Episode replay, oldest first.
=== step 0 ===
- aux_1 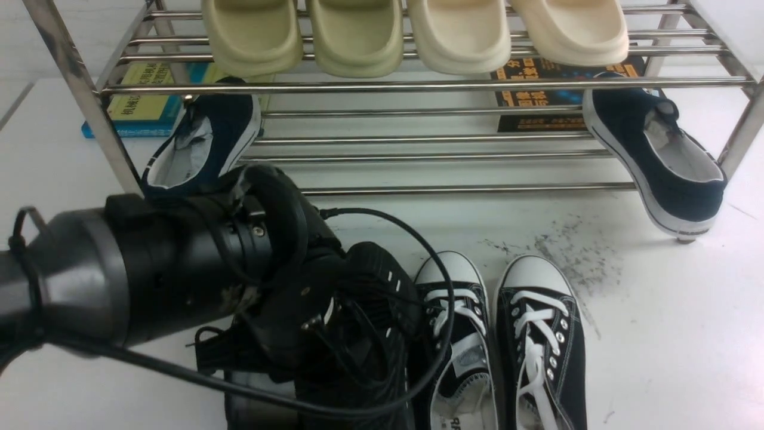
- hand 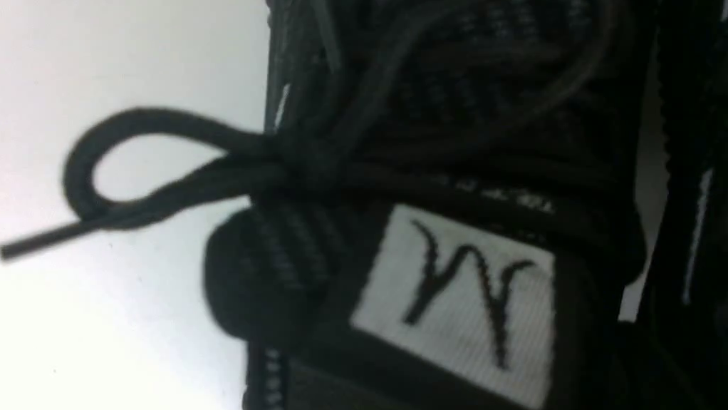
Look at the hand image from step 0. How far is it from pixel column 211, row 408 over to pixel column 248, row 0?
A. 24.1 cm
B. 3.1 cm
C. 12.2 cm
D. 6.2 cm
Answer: C
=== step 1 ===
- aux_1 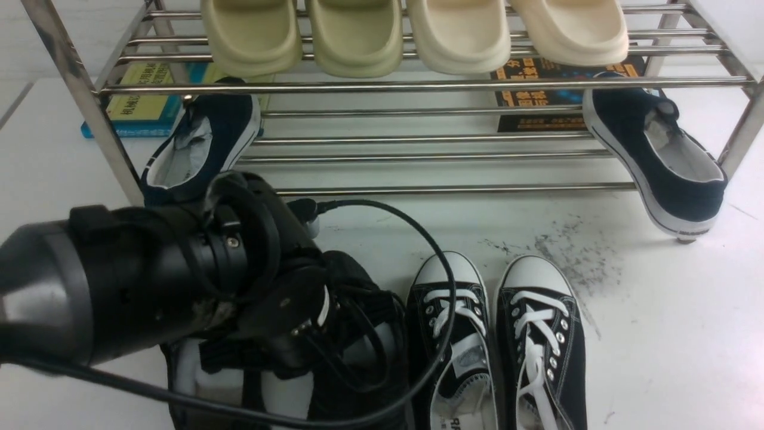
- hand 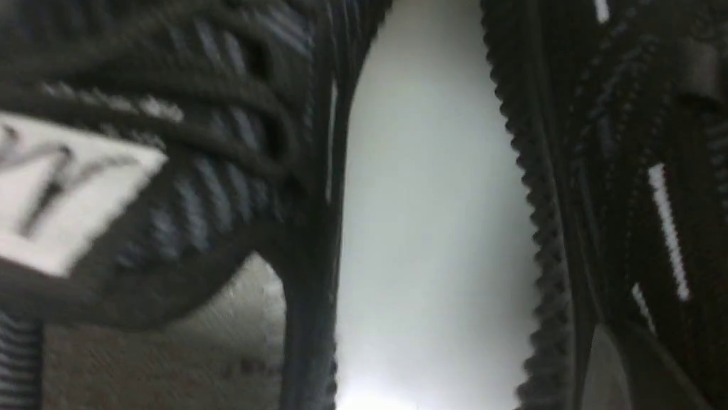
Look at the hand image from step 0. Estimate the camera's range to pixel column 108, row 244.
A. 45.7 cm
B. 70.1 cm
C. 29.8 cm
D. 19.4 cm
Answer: D
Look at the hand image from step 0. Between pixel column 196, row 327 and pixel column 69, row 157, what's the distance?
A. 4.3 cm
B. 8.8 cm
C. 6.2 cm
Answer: C
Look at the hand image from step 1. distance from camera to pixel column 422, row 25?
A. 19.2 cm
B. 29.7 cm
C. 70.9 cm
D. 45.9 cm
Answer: A
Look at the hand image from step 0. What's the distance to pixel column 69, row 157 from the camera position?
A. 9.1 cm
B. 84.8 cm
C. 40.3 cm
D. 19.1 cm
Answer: D
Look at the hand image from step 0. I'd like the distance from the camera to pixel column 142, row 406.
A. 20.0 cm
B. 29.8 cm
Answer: A
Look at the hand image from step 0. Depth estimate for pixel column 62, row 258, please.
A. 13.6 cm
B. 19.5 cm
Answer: B
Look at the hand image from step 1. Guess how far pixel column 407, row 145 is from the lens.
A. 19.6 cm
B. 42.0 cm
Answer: A
